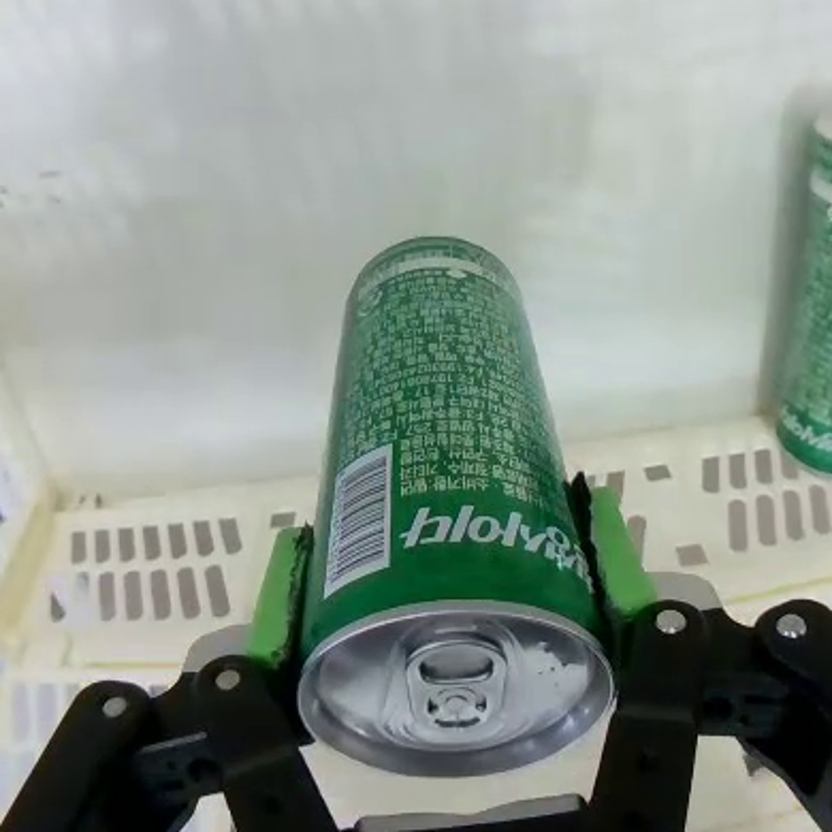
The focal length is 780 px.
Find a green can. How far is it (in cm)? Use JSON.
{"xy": [451, 440], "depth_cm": 13.5}
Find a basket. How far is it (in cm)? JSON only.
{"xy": [378, 141], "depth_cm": 24.4}
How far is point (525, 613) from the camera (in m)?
0.105
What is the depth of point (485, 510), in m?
0.120
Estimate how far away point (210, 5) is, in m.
0.218
